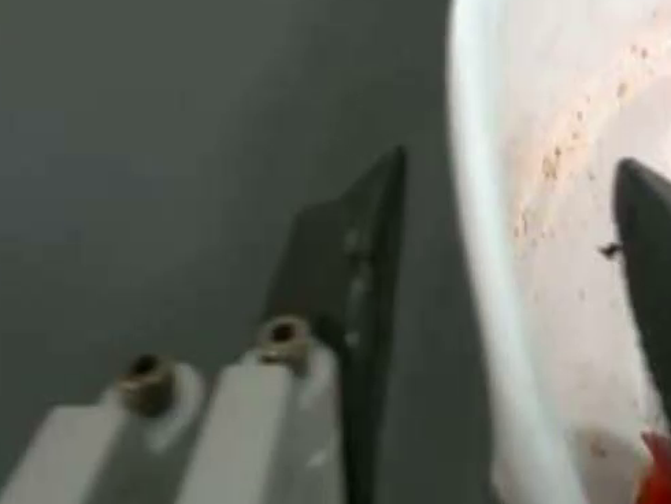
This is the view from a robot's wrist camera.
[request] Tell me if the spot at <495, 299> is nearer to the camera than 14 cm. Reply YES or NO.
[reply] YES
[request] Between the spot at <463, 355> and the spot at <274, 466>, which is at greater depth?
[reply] The spot at <463, 355>
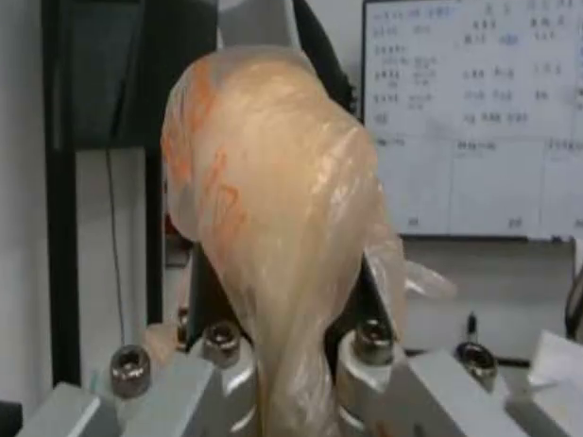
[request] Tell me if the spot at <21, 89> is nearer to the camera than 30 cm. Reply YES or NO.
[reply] NO
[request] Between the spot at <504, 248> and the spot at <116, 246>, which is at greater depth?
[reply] The spot at <504, 248>
